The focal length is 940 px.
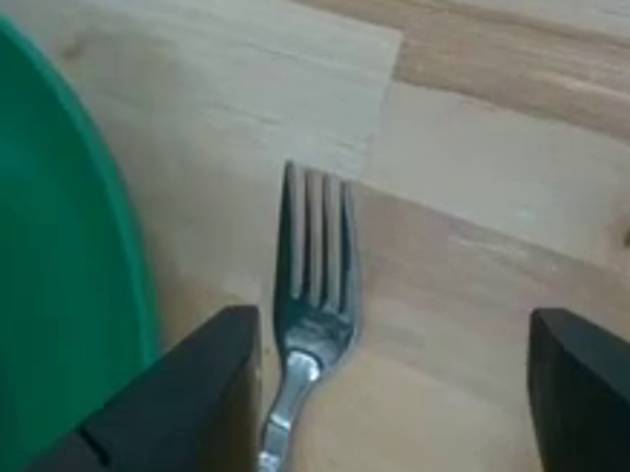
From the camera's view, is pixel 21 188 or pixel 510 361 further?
pixel 21 188

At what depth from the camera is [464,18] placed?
25.0 cm

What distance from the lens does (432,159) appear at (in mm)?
256

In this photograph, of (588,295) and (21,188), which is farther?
(21,188)

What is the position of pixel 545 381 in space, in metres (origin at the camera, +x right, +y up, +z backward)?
(0.025, -0.016, -0.102)

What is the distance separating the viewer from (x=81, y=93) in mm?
302

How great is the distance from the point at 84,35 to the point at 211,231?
0.078 m

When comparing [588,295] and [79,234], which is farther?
[79,234]

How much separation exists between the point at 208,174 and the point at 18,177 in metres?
0.070

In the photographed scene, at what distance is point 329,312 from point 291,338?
0.014 meters

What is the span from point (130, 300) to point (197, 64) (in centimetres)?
7.4

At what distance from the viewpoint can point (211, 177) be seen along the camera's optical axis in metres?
0.284

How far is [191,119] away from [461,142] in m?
0.085

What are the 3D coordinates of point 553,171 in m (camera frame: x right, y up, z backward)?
(0.062, 0.017, -0.243)

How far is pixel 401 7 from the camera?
25.7 cm

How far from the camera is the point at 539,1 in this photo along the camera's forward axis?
24.2 centimetres

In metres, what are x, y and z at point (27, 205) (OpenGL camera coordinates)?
(-0.095, 0.010, -0.309)

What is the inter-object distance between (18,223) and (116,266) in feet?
0.169

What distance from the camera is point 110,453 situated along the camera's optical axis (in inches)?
2.77

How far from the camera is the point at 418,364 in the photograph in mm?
261

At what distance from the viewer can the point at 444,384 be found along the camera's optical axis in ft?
0.847
